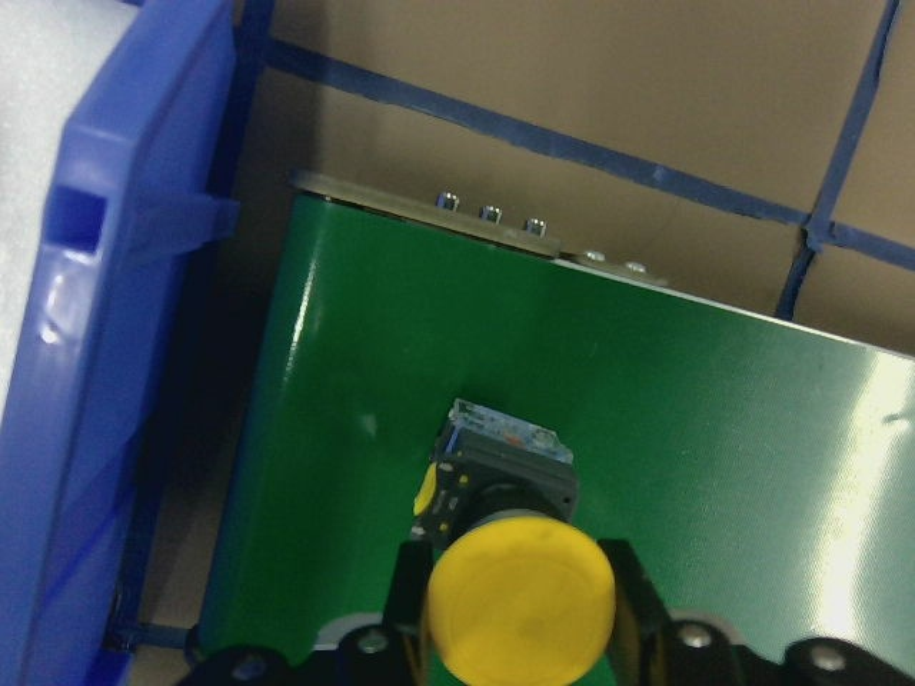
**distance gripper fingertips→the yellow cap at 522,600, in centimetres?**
3.3 cm

